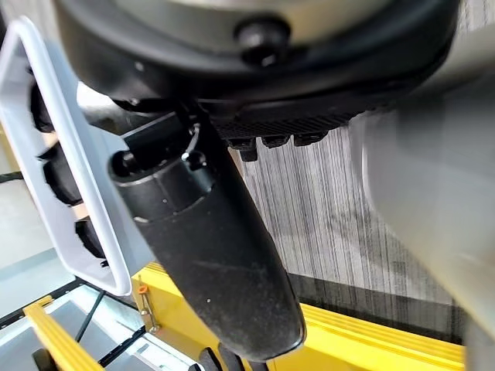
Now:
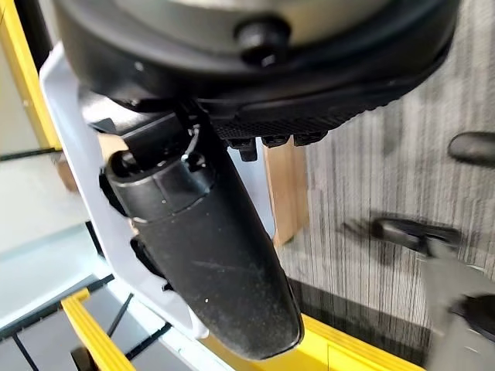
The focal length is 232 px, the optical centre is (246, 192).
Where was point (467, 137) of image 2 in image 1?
hidden
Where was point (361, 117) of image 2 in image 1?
hidden
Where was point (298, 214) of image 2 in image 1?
hidden
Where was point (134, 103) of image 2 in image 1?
on the gripper
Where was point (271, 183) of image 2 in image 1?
hidden
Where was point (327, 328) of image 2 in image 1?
hidden
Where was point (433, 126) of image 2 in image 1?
hidden
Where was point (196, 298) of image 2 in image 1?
on the gripper
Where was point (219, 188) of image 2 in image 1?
on the gripper
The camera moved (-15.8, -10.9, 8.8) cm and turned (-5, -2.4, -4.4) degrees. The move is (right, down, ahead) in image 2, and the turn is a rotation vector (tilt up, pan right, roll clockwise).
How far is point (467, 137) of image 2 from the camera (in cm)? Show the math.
Same point in image 1: hidden, so can't triangulate
Depth by eye ~ 44.4 cm
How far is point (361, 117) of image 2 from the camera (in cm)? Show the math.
Same point in image 1: hidden, so can't triangulate
Depth by eye ~ 54.4 cm
